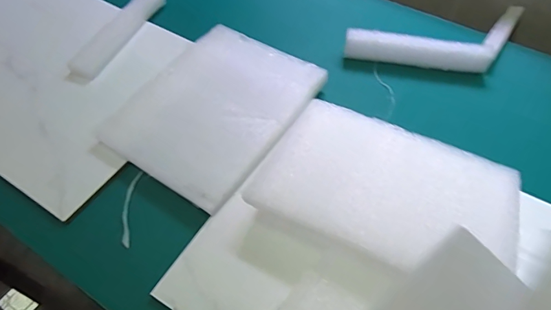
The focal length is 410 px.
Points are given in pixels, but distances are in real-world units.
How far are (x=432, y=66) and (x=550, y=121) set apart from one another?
0.540ft

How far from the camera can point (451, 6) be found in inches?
29.72

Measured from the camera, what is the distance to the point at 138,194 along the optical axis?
1.513ft

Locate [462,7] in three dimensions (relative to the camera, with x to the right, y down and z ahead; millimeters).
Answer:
(340, -268, 742)

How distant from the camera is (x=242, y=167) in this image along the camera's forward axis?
0.457 meters

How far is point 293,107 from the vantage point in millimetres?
494

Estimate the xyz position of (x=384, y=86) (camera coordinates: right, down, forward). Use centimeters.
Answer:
(14.9, -9.3, 55.9)

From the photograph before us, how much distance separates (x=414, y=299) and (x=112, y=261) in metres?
0.295

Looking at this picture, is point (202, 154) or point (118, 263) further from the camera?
point (202, 154)

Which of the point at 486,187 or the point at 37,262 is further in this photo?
the point at 37,262

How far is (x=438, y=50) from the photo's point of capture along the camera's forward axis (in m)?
0.553

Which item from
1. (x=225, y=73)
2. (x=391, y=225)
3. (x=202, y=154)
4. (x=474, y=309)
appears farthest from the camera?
(x=225, y=73)

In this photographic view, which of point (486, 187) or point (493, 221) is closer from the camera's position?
point (493, 221)

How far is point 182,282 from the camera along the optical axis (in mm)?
398

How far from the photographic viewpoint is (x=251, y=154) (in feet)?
1.523

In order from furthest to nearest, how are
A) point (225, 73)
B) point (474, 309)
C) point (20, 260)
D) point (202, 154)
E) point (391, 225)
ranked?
point (20, 260)
point (225, 73)
point (202, 154)
point (391, 225)
point (474, 309)

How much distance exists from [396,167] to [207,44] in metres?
0.310

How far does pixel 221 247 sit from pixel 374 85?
30.6cm

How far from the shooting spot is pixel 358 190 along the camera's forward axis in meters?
0.396

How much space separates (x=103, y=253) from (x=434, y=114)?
0.431m

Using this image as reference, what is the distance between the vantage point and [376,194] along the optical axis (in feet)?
1.296

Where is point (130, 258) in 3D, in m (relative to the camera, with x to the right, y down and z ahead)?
(-0.149, 0.106, 0.419)

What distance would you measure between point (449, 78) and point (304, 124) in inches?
9.57
